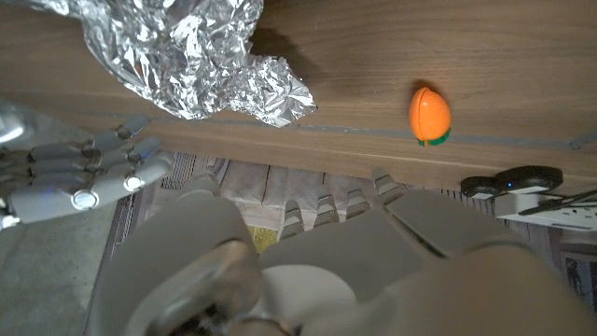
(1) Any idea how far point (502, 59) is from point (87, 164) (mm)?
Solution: 362
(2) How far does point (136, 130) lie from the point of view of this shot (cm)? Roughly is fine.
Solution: 22
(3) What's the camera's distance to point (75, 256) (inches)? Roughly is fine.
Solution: 31
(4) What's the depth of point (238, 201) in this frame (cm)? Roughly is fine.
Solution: 67
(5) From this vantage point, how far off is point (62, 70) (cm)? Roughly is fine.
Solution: 36
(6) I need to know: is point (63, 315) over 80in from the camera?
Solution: no
